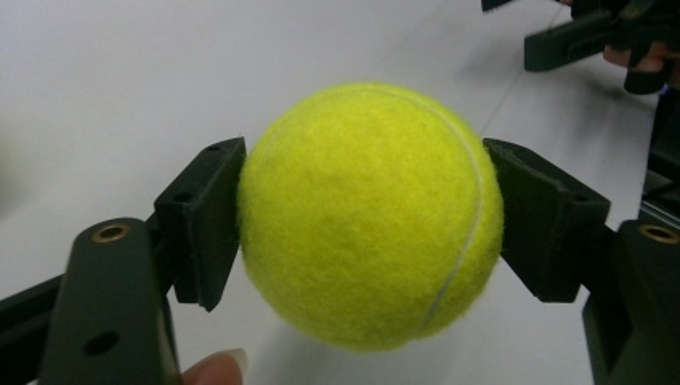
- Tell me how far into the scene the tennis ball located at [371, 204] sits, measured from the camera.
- around 7.8 centimeters
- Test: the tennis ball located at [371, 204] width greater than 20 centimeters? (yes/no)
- no
